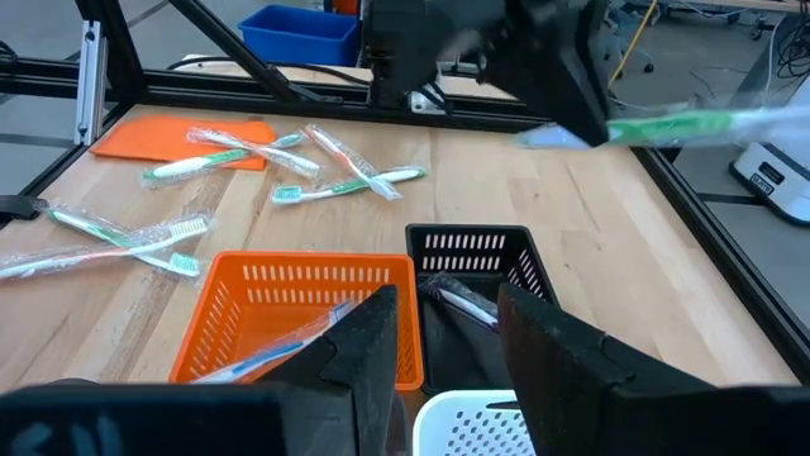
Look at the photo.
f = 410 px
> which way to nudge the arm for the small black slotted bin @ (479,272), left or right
Right.
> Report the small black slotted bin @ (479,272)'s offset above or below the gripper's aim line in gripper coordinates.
12.0 centimeters down.
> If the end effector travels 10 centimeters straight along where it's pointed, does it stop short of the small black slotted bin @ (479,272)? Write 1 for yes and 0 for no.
1
